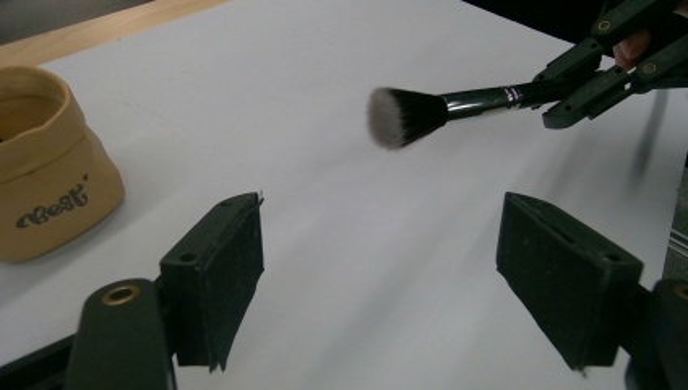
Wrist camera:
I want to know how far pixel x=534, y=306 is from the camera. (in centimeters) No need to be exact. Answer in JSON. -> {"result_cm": 8}
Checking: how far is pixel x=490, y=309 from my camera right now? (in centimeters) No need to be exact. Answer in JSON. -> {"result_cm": 22}
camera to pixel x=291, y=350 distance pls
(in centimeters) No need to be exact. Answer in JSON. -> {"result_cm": 19}
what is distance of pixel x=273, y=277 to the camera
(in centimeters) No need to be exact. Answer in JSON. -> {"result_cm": 21}
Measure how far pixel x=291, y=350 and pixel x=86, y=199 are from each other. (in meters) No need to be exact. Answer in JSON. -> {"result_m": 0.15}
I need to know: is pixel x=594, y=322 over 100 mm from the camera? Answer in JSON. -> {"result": false}
